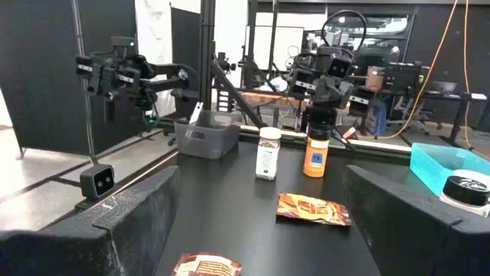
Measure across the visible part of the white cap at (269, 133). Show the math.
Real span ≈ 4.5 cm
Edges: (259, 133), (281, 133)
Apparent span = 281 - 259 = 22 px
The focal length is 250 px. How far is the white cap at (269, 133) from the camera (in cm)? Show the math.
Depth = focal length × real span / apparent span = 250 × 4.5 / 22 = 51.1 cm
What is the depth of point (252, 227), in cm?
38.6
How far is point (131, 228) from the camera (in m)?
0.065
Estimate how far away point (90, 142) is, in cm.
232.8
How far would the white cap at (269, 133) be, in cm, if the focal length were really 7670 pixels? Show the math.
Depth = focal length × real span / apparent span = 7670 × 4.5 / 22 = 1568.9 cm
